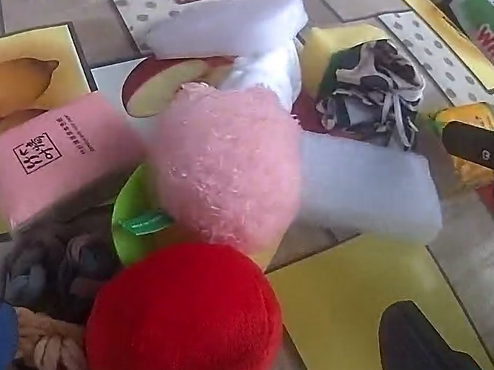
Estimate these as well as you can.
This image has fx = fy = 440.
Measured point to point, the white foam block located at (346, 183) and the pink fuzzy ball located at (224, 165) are 9 cm apart.
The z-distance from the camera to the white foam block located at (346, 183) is 21 cm.
